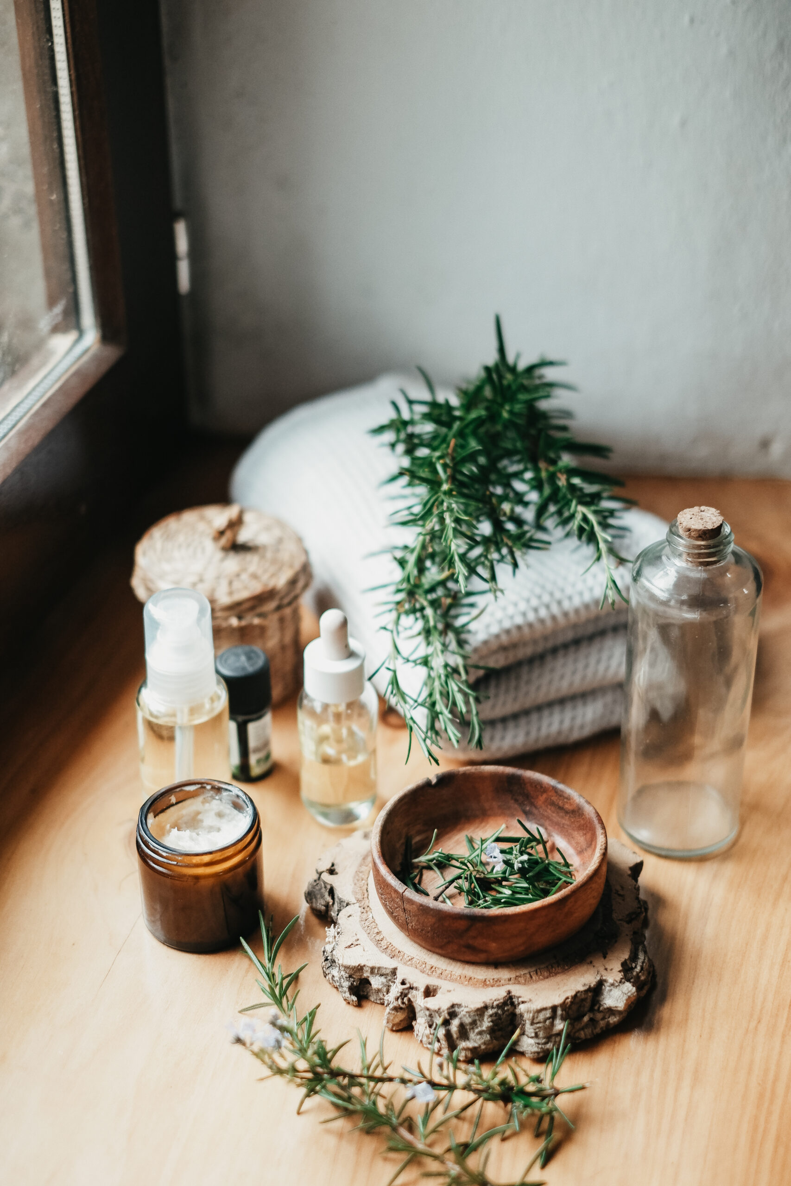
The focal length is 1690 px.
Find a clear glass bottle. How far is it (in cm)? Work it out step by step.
Position in the image: (689, 687)
Edge pixels: (675, 855), (701, 507)
Size in pixels = sqrt((701 - 675)**2 + (855 - 507)**2) = 349 px
Actual size ~ 16.3 cm
Depth = focal length * actual size / size in pixels = 1690 * 16.3 / 349 = 78.9 cm
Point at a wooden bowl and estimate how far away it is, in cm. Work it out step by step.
Position in the image: (483, 818)
Edge pixels: (371, 856), (606, 861)
Size in pixels = sqrt((606 - 371)**2 + (861 - 856)**2) = 235 px
Actual size ~ 10.3 cm
Depth = focal length * actual size / size in pixels = 1690 * 10.3 / 235 = 74.1 cm
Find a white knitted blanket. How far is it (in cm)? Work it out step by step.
Position in the image: (511, 624)
Edge pixels: (262, 432), (618, 709)
Size in pixels = sqrt((618 - 262)**2 + (709 - 432)**2) = 451 px
Actual size ~ 23.4 cm
Depth = focal length * actual size / size in pixels = 1690 * 23.4 / 451 = 87.7 cm
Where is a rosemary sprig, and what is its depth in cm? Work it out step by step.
Position in the image: (480, 524)
Edge pixels: (409, 745), (530, 364)
Size in pixels = sqrt((530 - 409)**2 + (745 - 364)**2) = 400 px
Actual size ~ 20.3 cm
Depth = focal length * actual size / size in pixels = 1690 * 20.3 / 400 = 85.8 cm
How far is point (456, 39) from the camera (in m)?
0.963
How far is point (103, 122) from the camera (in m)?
0.921
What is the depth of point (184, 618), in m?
0.781
